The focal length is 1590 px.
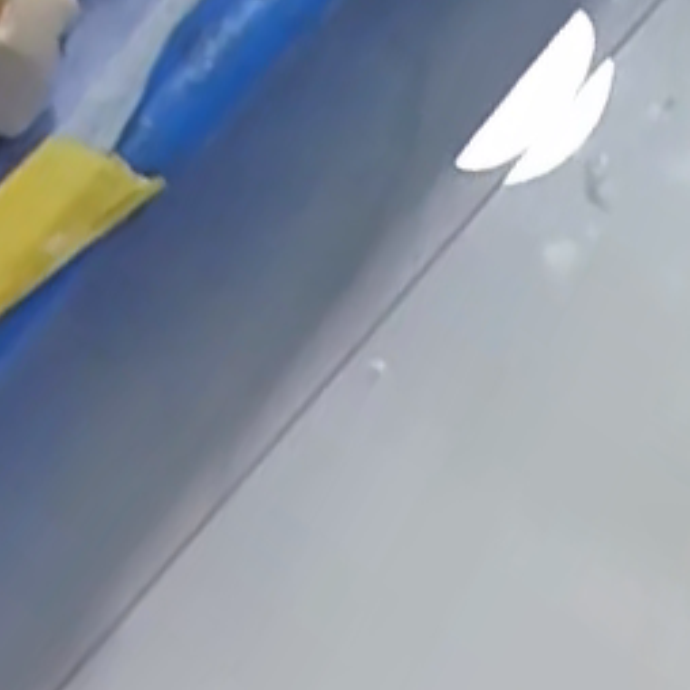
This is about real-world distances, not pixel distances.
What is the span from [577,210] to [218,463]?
5.1 cm

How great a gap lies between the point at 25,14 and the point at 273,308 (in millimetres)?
41

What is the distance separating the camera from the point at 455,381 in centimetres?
17.0

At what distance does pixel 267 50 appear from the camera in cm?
16.0

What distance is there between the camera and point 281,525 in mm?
161

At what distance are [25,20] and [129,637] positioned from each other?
6.6 centimetres

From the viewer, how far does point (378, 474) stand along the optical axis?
0.166 metres

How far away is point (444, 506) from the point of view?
16.5 cm

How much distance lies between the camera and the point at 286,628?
0.519ft

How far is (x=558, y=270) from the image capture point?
0.176 meters

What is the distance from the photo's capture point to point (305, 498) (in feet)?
0.535

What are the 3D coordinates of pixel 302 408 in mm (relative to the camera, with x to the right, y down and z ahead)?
(-4, 7, 166)

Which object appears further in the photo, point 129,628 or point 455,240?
point 455,240

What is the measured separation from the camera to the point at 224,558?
0.159 meters

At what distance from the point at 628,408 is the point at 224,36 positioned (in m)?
0.058

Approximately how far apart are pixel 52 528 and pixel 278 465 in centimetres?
2.6

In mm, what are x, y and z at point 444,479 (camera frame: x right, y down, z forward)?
(10, 14, 166)

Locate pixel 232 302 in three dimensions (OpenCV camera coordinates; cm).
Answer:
(-1.2, -0.4, 16.6)

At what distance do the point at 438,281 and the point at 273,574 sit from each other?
38 mm
